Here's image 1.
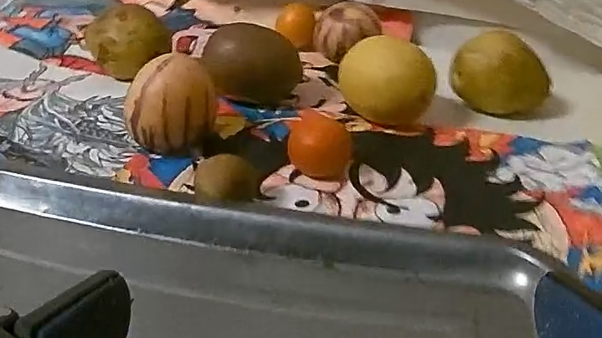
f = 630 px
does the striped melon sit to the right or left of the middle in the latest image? left
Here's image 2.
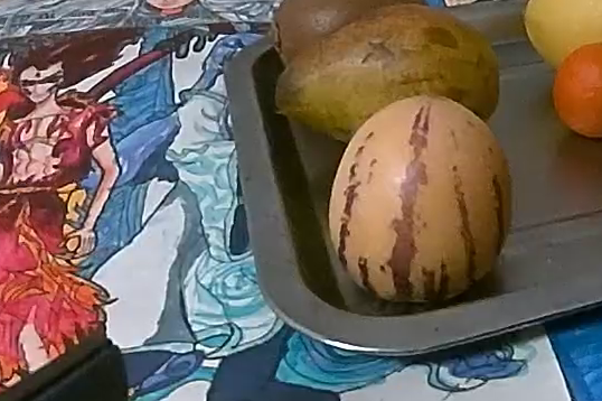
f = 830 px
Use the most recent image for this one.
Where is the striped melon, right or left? right
